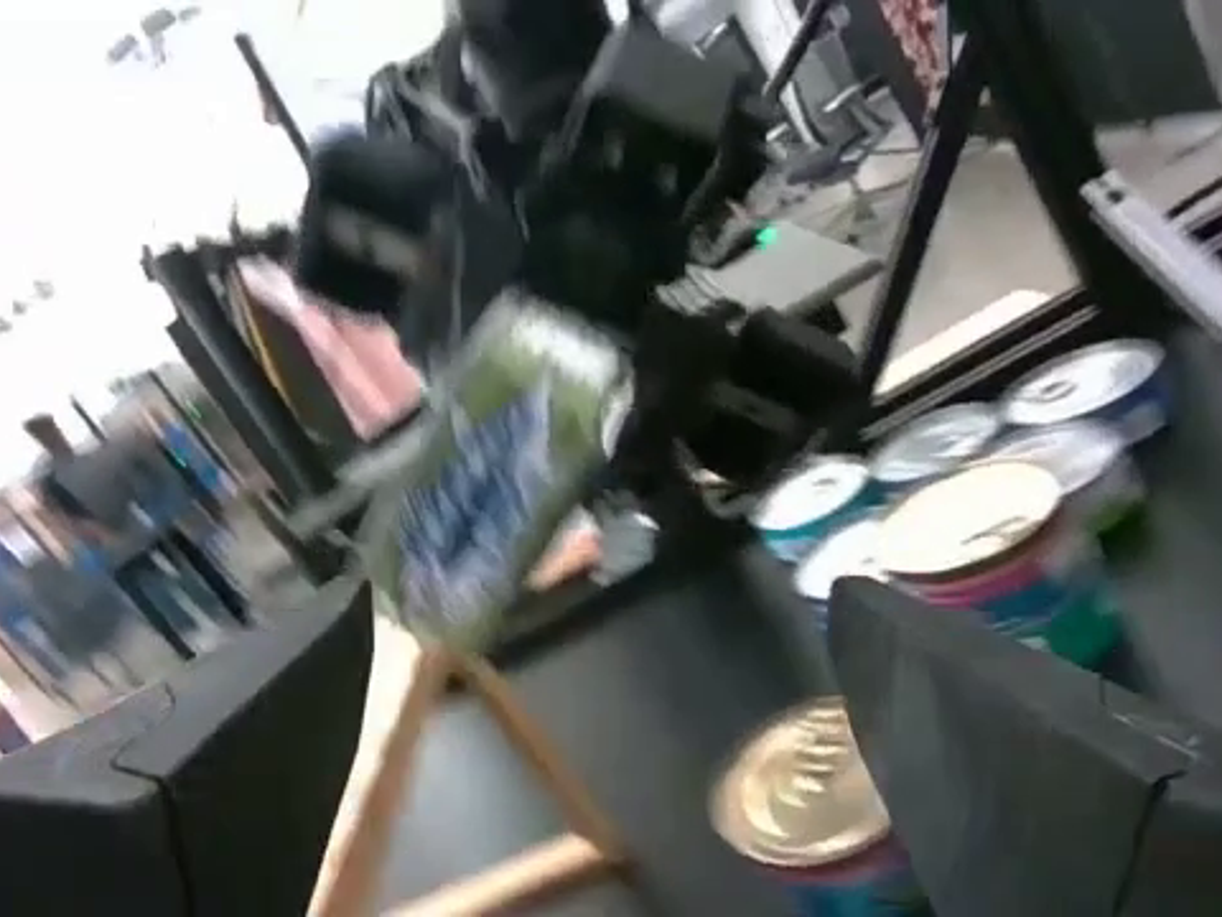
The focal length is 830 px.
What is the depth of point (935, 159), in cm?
56.9
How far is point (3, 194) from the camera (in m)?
3.620
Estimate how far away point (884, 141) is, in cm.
485.0
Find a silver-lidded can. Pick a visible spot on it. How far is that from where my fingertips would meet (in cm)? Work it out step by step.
Where the fingertips would meet: at (605, 610), depth ~ 11.0 cm
Silver-lidded can: at (955, 431), depth ~ 53.1 cm
Ahead = object depth - fingertip depth = 53.1 - 11.0 = 42.1 cm
Right of the fingertips ~ 26.6 cm
Down from the fingertips ~ -4.1 cm
Straight-line distance = sqrt(ahead**2 + right**2 + down**2) = sqrt(42.1**2 + 26.6**2 + (-4.1)**2) = 50.0 cm
